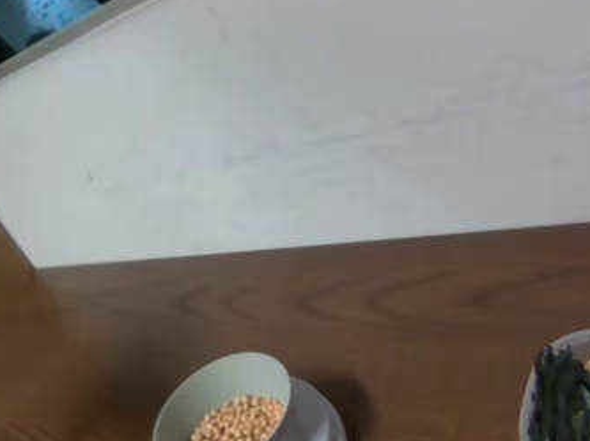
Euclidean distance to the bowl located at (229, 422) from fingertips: 0.409 meters.
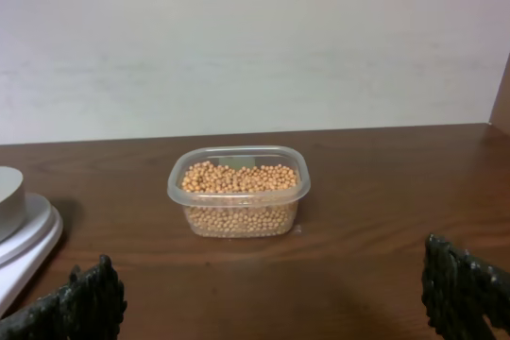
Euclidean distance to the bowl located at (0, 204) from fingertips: 0.325 meters.
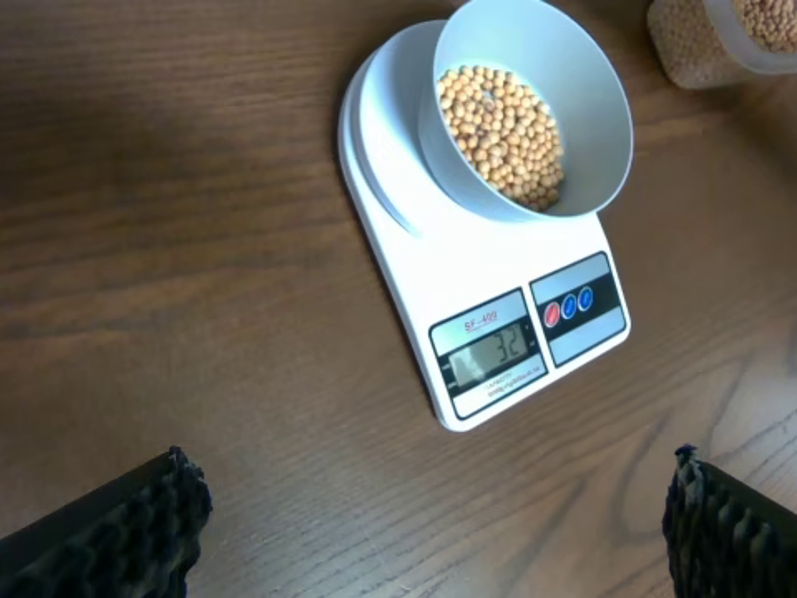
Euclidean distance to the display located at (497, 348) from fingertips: 0.217 meters.
